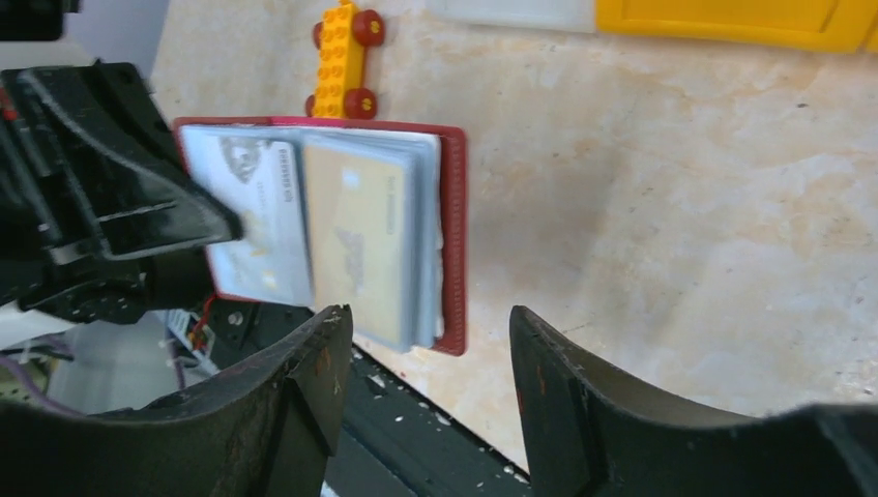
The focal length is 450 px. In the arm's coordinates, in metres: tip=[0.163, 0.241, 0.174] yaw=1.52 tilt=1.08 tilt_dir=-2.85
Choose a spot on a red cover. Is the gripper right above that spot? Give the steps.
Red cover: pixel (449, 344)
Going straight down, the gripper lands at: (567, 308)
Error right in the picture ~ -0.019 m
Error up in the picture ~ -0.015 m
Picture right, in the arm's axes = (cos(yaw), sin(yaw)) = (cos(1.52), sin(1.52)) = (0.051, 0.999)
Picture up, in the arm's axes = (-sin(yaw), cos(yaw)) = (-0.999, 0.051)
Move = error right * picture right + error up * picture up = -0.019 * (0.051, 0.999) + (-0.015) * (-0.999, 0.051) = (0.014, -0.020) m
Target = tip + move = (0.163, 0.241) + (0.014, -0.020) = (0.177, 0.221) m
Length of the move = sqrt(0.014**2 + (-0.020)**2) = 0.024 m
Lined up (within 0.02 m)? 0.024 >= 0.02, so no
